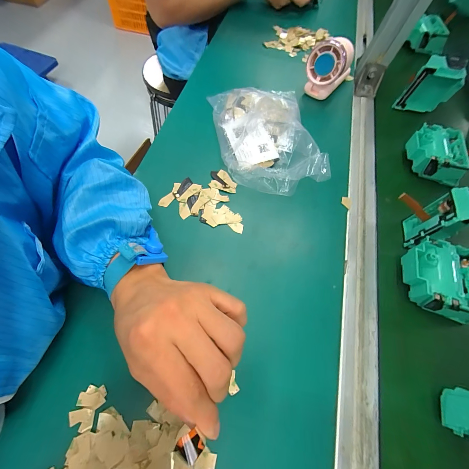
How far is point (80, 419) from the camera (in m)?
0.215
